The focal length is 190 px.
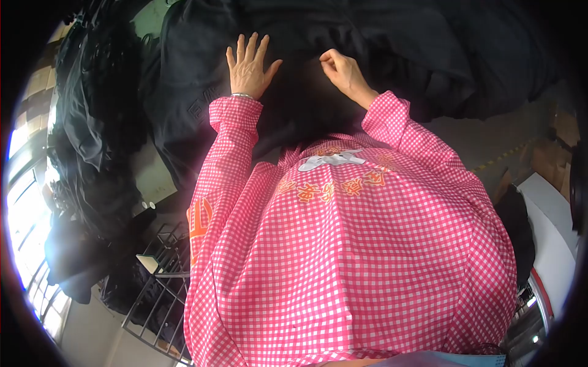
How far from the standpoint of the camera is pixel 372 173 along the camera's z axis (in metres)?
0.202

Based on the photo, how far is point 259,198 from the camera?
0.877ft

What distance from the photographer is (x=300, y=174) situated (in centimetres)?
24.0

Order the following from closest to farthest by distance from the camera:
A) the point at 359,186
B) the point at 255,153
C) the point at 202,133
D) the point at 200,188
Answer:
the point at 359,186 → the point at 200,188 → the point at 202,133 → the point at 255,153

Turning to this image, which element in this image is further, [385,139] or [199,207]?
[385,139]

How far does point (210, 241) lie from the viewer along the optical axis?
0.207 meters

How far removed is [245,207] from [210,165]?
13.5 cm

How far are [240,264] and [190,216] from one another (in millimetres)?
136

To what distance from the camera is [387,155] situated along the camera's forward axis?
0.868 ft

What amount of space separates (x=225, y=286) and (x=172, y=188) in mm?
663

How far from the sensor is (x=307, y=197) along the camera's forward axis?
209 mm

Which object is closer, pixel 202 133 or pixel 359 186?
pixel 359 186

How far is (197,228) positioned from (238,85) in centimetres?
28.5

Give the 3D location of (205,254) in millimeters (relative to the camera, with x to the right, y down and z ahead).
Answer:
(-108, 78, 194)

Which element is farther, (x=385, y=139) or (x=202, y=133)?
(x=202, y=133)

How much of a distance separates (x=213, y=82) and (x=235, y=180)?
240 mm

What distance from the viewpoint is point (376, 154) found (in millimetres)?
276

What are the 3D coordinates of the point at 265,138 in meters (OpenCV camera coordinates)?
(-0.084, -0.134, 0.486)

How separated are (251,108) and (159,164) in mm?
546

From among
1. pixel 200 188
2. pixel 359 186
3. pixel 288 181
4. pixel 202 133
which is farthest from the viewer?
pixel 202 133

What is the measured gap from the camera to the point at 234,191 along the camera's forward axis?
10.97 inches

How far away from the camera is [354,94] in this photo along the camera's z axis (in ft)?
1.050

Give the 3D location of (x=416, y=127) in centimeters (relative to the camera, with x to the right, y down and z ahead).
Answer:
(21.5, -11.0, 27.8)
